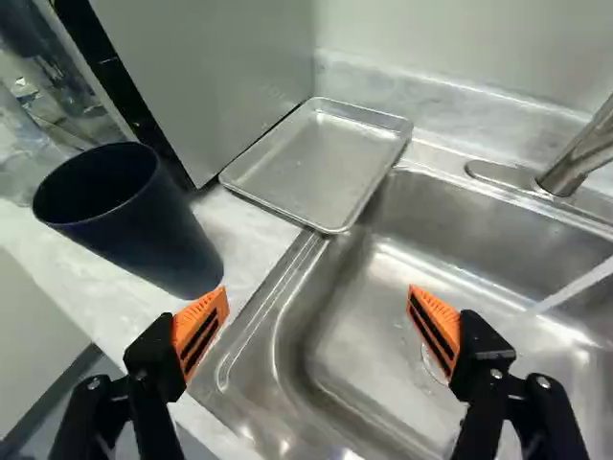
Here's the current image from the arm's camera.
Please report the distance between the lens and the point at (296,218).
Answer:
12.8 inches.
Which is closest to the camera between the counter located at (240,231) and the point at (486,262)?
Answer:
The counter located at (240,231), I think.
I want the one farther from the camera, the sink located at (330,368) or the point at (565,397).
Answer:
It's the sink located at (330,368).
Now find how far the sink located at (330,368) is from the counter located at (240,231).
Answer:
Roughly 12.0 inches in a straight line.
